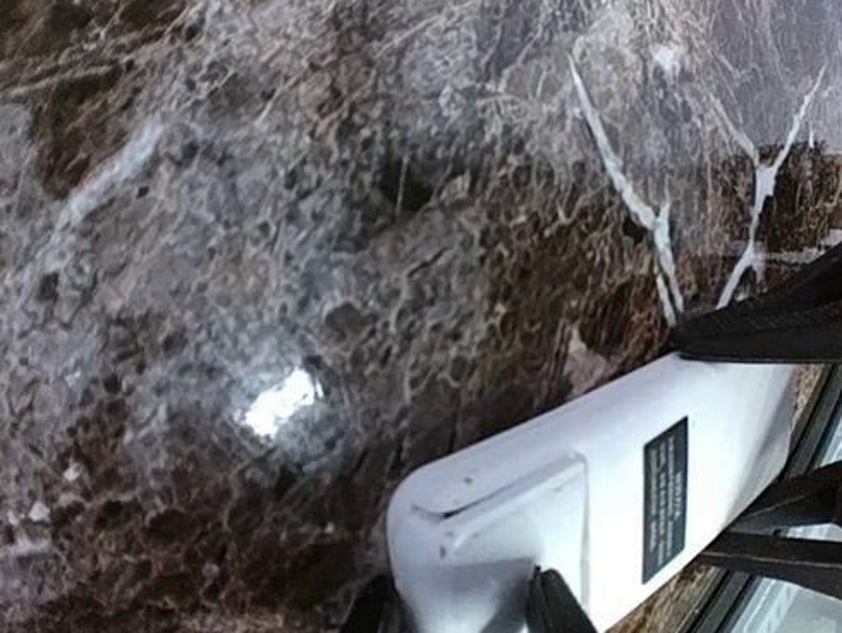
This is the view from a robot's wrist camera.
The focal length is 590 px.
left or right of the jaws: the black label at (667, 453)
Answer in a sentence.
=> In this image, the black label at (667, 453) sits on the gripper's right.
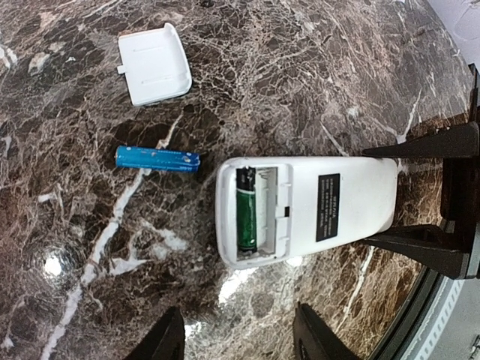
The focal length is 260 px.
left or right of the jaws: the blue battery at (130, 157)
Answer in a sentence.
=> In this image, the blue battery at (130, 157) sits on the gripper's left.
